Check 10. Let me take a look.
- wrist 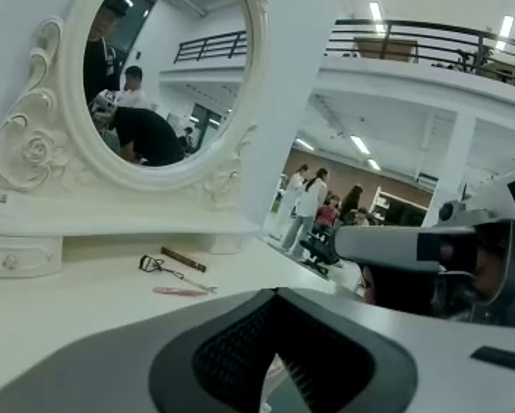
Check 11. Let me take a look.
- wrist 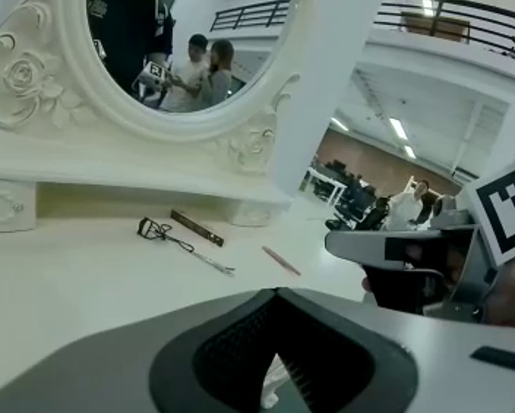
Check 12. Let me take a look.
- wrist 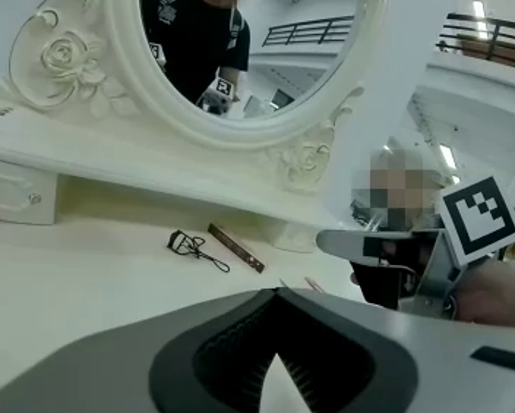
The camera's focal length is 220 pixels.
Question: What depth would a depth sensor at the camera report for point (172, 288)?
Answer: 26.2 cm

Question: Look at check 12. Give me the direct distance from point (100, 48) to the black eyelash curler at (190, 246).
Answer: 32.1 cm

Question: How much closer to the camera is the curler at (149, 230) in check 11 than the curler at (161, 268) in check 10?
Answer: 11.7 cm

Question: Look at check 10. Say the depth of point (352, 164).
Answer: 505.5 cm

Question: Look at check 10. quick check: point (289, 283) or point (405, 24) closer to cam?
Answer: point (289, 283)

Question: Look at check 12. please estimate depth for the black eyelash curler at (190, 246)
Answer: 32.7 cm

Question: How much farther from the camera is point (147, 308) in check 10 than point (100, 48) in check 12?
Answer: 12.5 cm

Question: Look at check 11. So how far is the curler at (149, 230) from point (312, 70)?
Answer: 60.9 cm

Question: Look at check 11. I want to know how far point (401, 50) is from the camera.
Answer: 197.4 cm

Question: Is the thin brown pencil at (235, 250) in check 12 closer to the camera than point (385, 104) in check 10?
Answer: yes

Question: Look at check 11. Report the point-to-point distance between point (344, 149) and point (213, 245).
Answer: 487.4 cm

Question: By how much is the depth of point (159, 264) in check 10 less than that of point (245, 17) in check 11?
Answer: 344.5 cm

